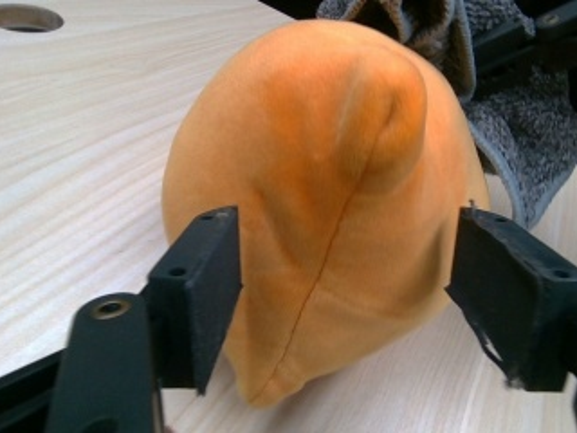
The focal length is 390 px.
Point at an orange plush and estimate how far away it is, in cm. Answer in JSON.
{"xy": [323, 141], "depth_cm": 9.6}
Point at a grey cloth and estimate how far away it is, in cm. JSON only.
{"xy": [525, 121], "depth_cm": 16.5}
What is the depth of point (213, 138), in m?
0.102
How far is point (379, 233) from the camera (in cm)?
10.1
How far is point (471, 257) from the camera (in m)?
0.092
